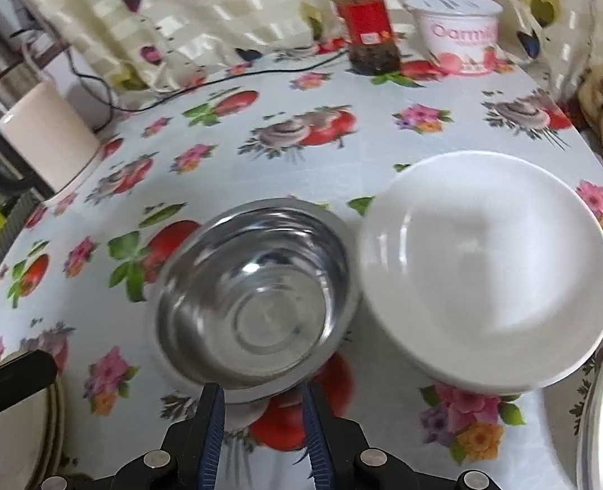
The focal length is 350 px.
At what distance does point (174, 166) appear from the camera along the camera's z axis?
14.55 inches

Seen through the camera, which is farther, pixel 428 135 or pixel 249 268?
pixel 428 135

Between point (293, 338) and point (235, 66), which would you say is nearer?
point (293, 338)

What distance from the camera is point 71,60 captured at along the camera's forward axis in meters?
0.433

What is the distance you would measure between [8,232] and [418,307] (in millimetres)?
645

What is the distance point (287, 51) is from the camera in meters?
0.503

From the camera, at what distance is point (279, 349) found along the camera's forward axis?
0.194 m

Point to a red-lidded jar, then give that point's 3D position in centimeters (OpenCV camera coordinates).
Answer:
(362,20), at (7.5, -25.3, 32.2)

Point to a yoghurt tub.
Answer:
(461, 29)

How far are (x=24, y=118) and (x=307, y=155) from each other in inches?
16.30

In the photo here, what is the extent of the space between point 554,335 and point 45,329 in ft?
1.333

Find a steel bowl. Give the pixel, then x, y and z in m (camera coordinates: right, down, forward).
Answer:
[255, 298], at (-0.030, 0.035, 0.223)

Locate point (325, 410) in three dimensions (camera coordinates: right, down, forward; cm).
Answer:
(0.8, 4.9, 9.5)

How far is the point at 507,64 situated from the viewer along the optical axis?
33.7 centimetres

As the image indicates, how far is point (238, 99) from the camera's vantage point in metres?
0.440

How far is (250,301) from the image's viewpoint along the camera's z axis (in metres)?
0.222

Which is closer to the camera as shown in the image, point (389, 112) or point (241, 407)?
point (241, 407)

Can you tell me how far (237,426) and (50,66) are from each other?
751mm

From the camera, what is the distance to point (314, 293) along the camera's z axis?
213 mm

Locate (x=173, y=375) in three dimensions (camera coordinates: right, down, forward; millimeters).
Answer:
(-65, 66, 159)

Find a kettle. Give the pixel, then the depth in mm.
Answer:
[36, 141], 384 mm
